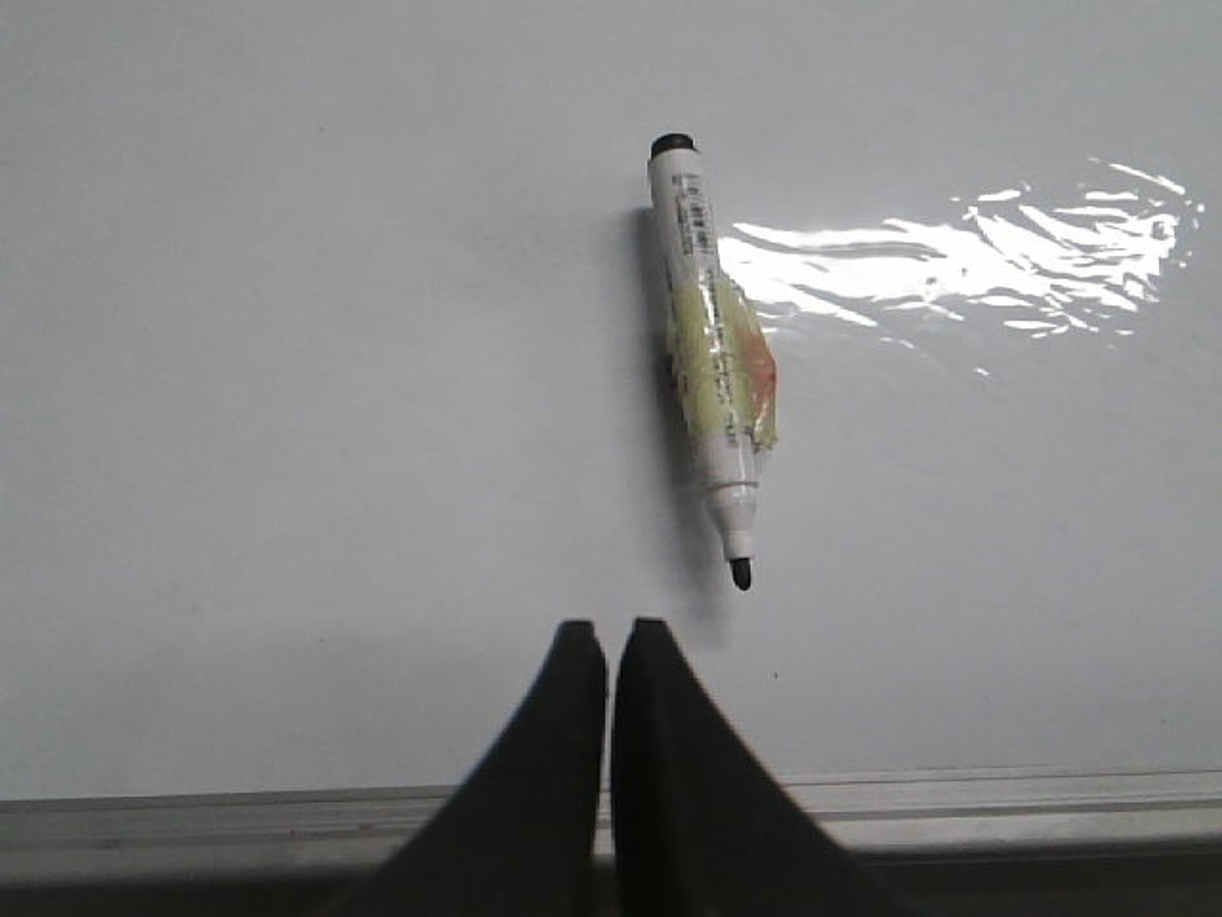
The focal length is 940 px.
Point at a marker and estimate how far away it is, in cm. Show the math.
Location: (715, 342)
Edges: (666, 136), (755, 500)
Apparent span = √((755 - 666)² + (500 - 136)²) = 375 px
Physical span ≈ 10.8 cm
Distance = focal length × physical span / apparent span = 940 × 10.8 / 375 = 27.1 cm
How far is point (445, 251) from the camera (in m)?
0.286
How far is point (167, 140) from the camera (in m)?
0.296
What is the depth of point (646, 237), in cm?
28.9
